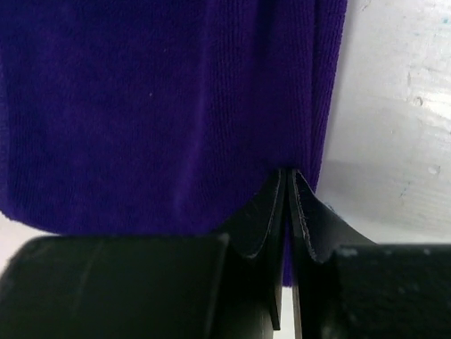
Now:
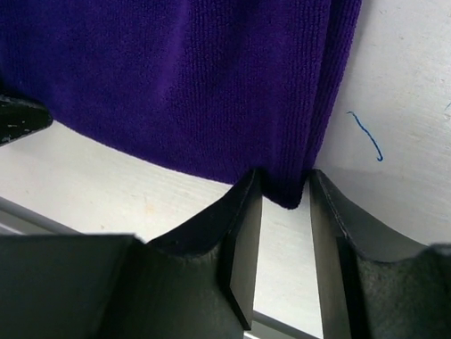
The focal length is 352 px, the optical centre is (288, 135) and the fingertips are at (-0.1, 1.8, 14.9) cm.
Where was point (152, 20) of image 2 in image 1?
[160, 146]
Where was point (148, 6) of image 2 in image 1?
[155, 137]
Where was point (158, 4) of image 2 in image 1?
[164, 136]
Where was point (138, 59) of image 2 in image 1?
[149, 176]
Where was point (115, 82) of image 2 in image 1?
[129, 195]
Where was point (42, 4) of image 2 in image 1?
[61, 136]
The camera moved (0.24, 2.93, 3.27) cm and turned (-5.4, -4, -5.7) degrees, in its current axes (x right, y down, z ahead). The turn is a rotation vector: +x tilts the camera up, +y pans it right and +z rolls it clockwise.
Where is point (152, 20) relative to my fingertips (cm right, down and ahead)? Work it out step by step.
In image 1: (160, 146)
Lens distortion: small
With the camera's turn undone = (160, 146) rotated by (5.4, 4, 5.7) degrees = (188, 102)
Disparity in y = 102 - 20 = 82 px
Pixels from centre = 102 - 135 = -33 px
Depth = (focal length * move down - pixels from centre * move ahead) / disparity = (352 * 2.93 - (-33) * 3.27) / 82 = (1031.36 - (-107.91)) / 82 = 1139.27 / 82 = 13.9 cm
Right of the camera = (x - centre x) * depth / focal length = (152 - 288) * 13.9 / 352 = -5.4 cm
Down from the camera = (y - centre y) * depth / focal length = (20 - 135) * 13.9 / 352 = -4.5 cm
Offset = (right, down, depth) - fingertips = (-5.4, -4.5, 13.9) - (-0.1, 1.8, 14.9) = (-5.3, -6.3, -1.0) cm
If I closed now, would that point be between the fingertips? no
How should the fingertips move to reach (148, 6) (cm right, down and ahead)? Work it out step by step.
In image 1: (155, 137)
Lens distortion: small
With the camera's turn undone = (155, 137) rotated by (5.4, 4, 5.7) degrees = (184, 92)
Disparity in y = 92 - 6 = 86 px
Pixels from centre = 92 - 135 = -43 px
Depth = (focal length * move down - pixels from centre * move ahead) / disparity = (352 * 2.93 - (-43) * 3.27) / 86 = (1031.36 - (-140.61)) / 86 = 1171.97 / 86 = 13.6 cm
Right of the camera = (x - centre x) * depth / focal length = (148 - 288) * 13.6 / 352 = -5.4 cm
Down from the camera = (y - centre y) * depth / focal length = (6 - 135) * 13.6 / 352 = -5.0 cm
Offset = (right, down, depth) - fingertips = (-5.4, -5.0, 13.6) - (-0.1, 1.8, 14.9) = (-5.3, -6.8, -1.3) cm
If I closed now, would that point be between the fingertips? no
